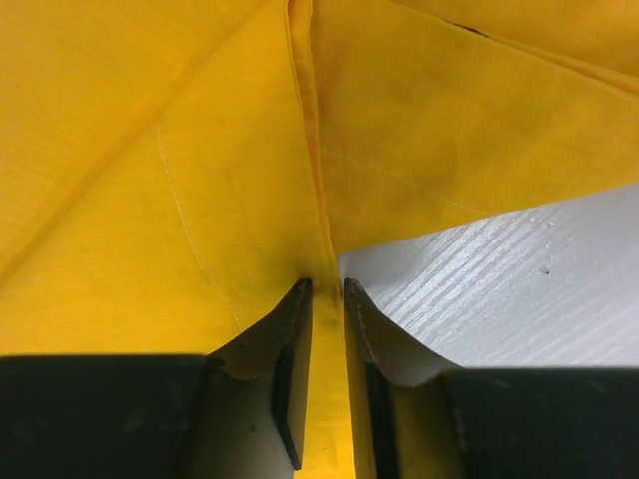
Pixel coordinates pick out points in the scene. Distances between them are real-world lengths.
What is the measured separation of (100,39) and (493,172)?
5.29 inches

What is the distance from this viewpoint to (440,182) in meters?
0.127

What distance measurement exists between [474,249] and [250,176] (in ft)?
0.268

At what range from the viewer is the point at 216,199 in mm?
142

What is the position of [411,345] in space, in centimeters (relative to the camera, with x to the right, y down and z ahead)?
(1.9, 2.3, 8.4)

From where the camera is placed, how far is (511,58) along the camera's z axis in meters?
0.111

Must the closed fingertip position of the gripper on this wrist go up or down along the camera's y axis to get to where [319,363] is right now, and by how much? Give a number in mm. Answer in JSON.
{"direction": "down", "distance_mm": 33}

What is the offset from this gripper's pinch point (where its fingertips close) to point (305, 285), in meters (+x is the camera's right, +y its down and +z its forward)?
(-0.008, -0.003, -0.013)

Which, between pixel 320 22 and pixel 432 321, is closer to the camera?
pixel 320 22

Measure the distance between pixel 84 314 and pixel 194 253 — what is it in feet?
0.202

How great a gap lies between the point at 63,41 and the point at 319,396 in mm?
166

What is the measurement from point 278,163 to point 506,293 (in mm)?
93

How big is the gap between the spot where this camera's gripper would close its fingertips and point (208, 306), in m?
0.052

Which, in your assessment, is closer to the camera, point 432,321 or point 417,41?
point 417,41

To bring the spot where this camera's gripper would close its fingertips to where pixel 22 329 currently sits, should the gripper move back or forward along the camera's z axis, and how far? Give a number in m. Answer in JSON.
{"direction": "forward", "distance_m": 0.023}

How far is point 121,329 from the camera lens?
0.170m

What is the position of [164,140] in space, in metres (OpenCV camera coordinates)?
(-0.056, -0.035, 0.135)

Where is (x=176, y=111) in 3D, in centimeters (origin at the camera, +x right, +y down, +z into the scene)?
(-5.0, -4.3, 13.1)

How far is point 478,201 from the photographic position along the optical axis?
0.127 m

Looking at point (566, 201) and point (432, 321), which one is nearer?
point (566, 201)

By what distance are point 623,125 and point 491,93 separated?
38 mm

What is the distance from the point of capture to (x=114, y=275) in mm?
159

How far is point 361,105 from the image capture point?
12.4cm

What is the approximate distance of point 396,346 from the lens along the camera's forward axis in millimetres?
84

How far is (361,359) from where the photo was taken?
0.259 feet
